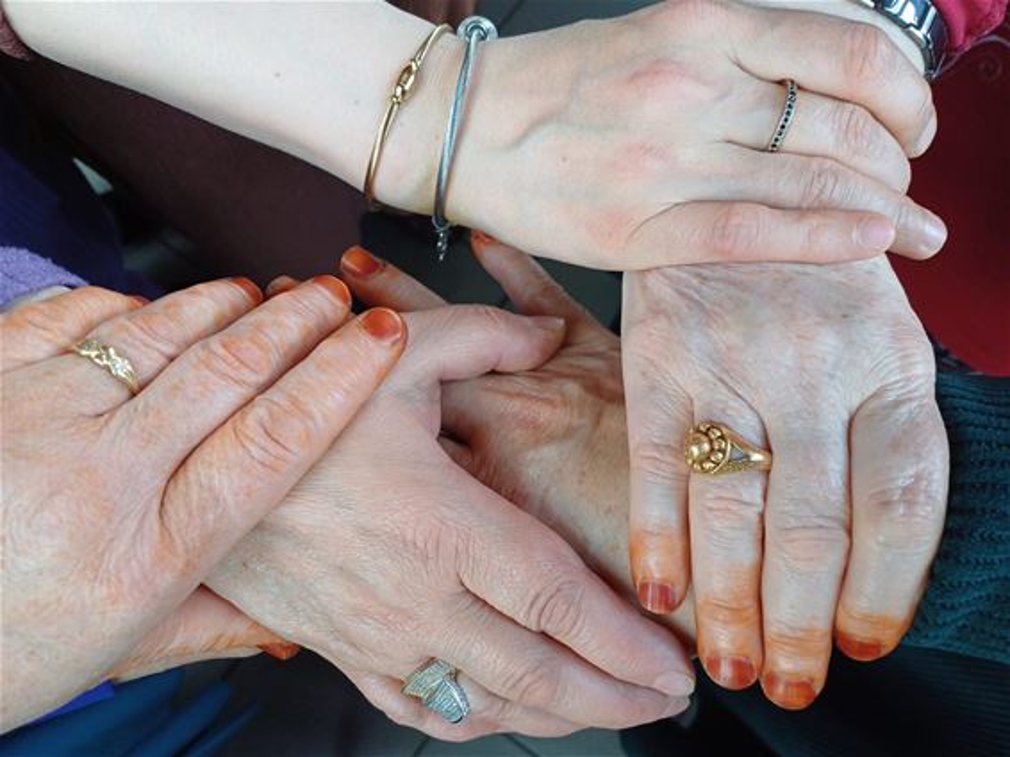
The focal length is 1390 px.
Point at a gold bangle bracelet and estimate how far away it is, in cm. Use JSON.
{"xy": [395, 106], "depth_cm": 35.9}
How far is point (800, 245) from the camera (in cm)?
33.5
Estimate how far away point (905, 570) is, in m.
0.31
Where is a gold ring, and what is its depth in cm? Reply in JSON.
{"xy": [721, 450], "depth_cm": 32.6}
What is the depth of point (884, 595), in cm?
31.5
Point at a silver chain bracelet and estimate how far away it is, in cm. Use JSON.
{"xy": [471, 40], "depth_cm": 36.4}
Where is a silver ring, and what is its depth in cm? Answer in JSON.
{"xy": [784, 116], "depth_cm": 34.0}
